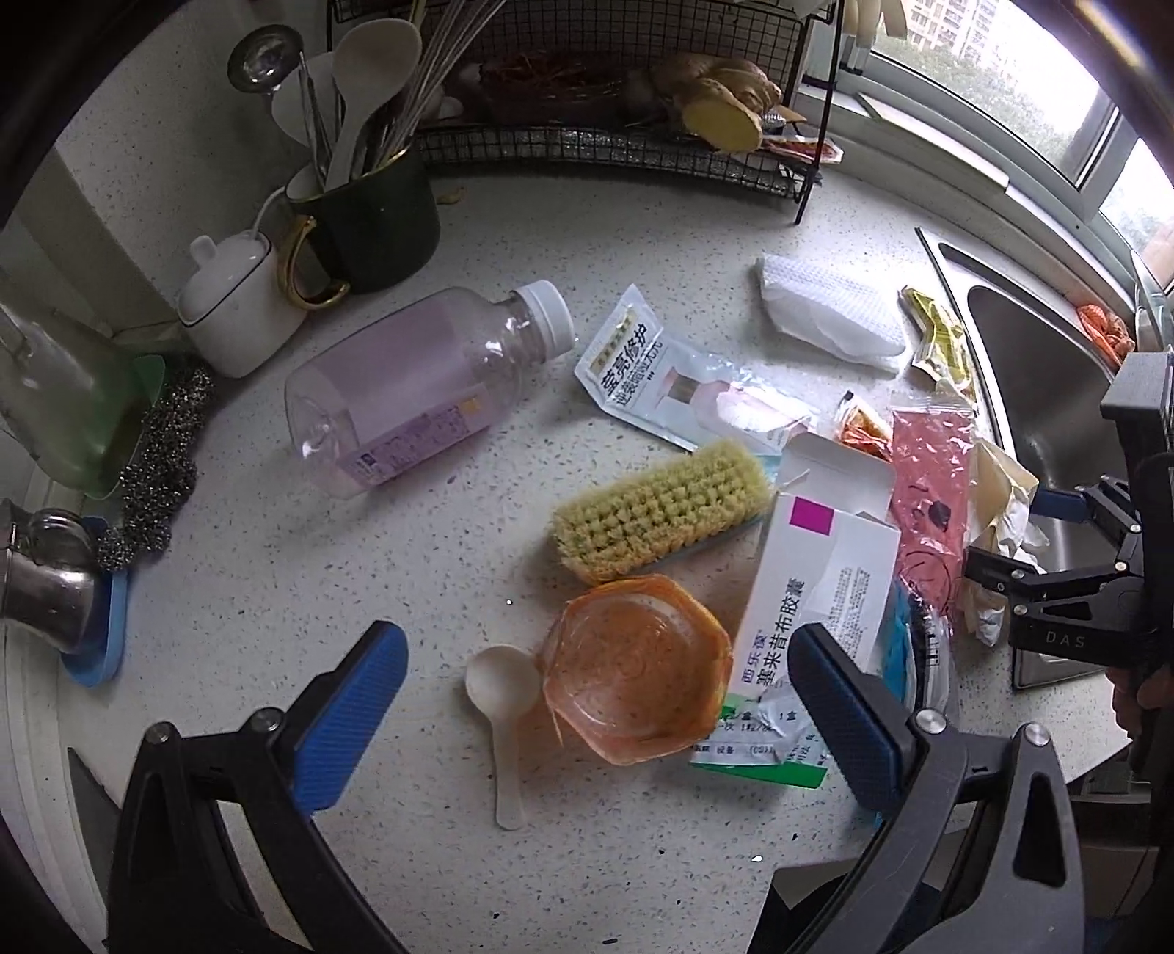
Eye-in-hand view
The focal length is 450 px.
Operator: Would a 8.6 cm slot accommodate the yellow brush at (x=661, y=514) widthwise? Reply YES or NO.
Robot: YES.
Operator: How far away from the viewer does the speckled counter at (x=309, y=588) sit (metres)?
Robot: 0.186 m.
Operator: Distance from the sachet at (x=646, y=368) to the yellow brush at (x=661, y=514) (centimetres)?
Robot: 8.9 cm.
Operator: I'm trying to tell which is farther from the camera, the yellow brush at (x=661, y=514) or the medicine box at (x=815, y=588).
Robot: The yellow brush.
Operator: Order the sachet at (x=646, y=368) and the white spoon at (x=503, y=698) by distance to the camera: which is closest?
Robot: The white spoon.
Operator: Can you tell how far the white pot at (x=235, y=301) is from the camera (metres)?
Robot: 0.180 m.
